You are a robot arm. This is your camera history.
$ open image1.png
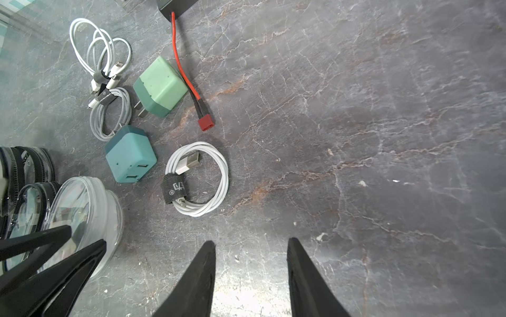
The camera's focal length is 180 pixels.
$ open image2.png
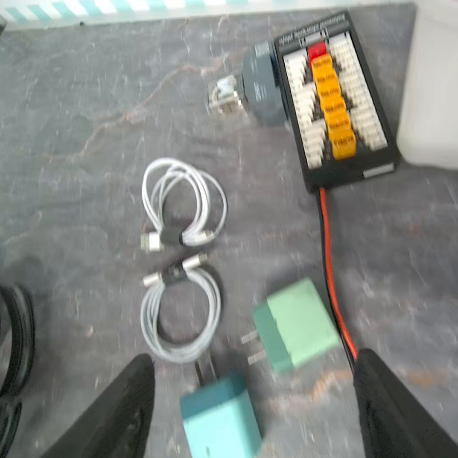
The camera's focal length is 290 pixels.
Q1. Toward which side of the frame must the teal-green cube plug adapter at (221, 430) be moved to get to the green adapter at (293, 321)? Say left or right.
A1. right

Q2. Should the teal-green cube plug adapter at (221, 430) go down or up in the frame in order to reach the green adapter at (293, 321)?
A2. up

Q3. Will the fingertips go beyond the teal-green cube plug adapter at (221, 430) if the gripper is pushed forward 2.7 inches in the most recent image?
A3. yes

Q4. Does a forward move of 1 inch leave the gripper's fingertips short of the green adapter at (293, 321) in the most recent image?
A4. yes

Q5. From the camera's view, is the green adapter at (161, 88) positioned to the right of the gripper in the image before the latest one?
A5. no

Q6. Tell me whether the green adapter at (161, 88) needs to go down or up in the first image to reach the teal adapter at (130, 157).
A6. down

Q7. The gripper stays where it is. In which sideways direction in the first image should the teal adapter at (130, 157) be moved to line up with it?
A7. right

